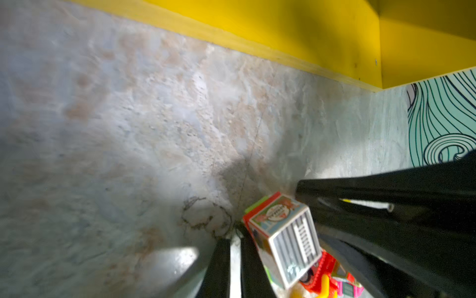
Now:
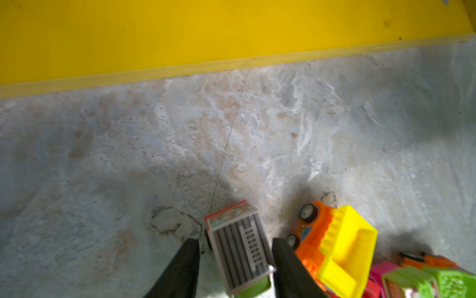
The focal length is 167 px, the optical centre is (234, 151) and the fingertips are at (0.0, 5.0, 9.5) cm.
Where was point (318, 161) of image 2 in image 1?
[311, 161]
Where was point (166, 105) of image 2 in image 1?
[206, 76]
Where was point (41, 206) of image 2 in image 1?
[3, 195]
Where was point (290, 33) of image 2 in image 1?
[310, 44]
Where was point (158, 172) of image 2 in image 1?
[193, 155]
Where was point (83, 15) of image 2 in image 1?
out of view
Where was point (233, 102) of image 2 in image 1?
[264, 94]
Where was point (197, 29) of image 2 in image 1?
out of view
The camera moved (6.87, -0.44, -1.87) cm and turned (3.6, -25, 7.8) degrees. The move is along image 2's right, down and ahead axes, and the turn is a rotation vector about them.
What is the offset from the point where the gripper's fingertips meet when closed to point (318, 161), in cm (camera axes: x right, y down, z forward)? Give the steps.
Same point in image 1: (311, 161)
Lens distortion: small
With the camera's turn undone = (311, 161) rotated by (-3.6, 25, -7.8) degrees = (434, 157)
Shift in x = 434 − 318 = 116 px
Pixels from centre = 434 − 234 = 200 px
Depth = (focal length × move right − pixels from centre × move ahead) ÷ shift = (167 × 6.87 − 200 × (-1.87)) ÷ 116 = (1147.29 − (-374)) ÷ 116 = 1521.29 ÷ 116 = 13.1 cm
Right of the camera = (x − centre x) × depth ÷ focal length = (318 − 234) × 13.1 ÷ 167 = 6.6 cm
Down from the camera = (y − centre y) × depth ÷ focal length = (161 − 151) × 13.1 ÷ 167 = 0.8 cm
Offset = (right, down, depth) − fingertips = (6.6, 0.8, 13.1) − (0.0, 5.0, 9.5) = (6.6, -4.2, 3.6) cm
Between the fingers? no
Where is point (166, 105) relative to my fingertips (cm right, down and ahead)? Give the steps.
Same point in image 1: (206, 76)
Lens distortion: small
With the camera's turn undone = (206, 76) rotated by (-3.6, 25, -7.8) degrees = (271, 87)
Shift in x = 271 − 166 = 105 px
Pixels from centre = 271 − 234 = 37 px
Depth = (focal length × move right − pixels from centre × move ahead) ÷ shift = (167 × 6.87 − 37 × (-1.87)) ÷ 105 = (1147.29 − (-69.19)) ÷ 105 = 1216.48 ÷ 105 = 11.6 cm
Right of the camera ≈ -4.7 cm
Down from the camera ≈ -3.0 cm
Offset = (right, down, depth) − fingertips = (-4.7, -3.0, 11.6) − (0.0, 5.0, 9.5) = (-4.7, -8.0, 2.1) cm
Between the fingers? no
